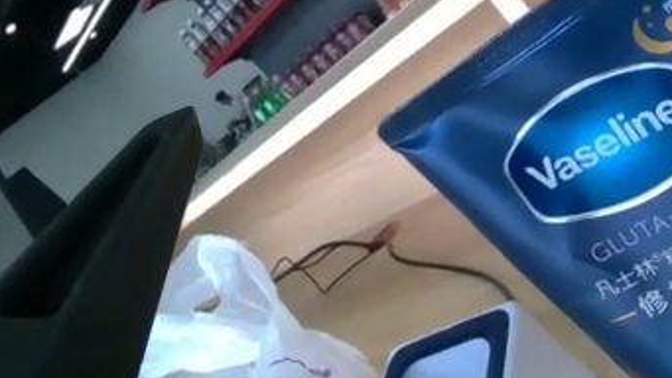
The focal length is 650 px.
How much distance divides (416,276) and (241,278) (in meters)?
0.160

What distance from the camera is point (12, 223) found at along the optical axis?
73.0cm

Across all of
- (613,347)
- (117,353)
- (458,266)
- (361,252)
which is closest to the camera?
(117,353)

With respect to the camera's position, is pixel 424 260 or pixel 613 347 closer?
pixel 613 347

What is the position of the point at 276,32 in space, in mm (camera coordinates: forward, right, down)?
(2767, -246, -667)

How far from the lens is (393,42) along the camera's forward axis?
0.510 m

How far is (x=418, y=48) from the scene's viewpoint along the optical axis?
50.2cm

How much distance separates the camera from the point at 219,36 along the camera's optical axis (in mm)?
2631

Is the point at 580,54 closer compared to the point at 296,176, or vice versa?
the point at 580,54

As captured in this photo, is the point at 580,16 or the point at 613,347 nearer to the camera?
the point at 580,16

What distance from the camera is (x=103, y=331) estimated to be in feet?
0.289

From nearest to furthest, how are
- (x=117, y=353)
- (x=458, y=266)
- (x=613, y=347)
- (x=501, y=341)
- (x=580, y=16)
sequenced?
(x=117, y=353), (x=580, y=16), (x=613, y=347), (x=501, y=341), (x=458, y=266)

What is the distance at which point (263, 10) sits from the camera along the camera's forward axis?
245.4 centimetres

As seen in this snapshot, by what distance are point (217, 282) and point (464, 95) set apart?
39.6 centimetres

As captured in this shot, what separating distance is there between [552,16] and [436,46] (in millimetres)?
412

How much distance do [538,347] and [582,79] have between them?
0.191 metres

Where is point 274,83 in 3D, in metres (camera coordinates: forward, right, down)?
(2.843, -0.258, -0.459)

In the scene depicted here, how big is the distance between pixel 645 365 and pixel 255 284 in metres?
0.368

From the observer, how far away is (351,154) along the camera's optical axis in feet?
2.305

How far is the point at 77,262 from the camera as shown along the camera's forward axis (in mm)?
92

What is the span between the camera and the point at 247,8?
250.9cm

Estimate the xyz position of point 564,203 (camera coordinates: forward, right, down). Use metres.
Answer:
(0.149, 0.054, 0.004)

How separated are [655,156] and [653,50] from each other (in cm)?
2.4
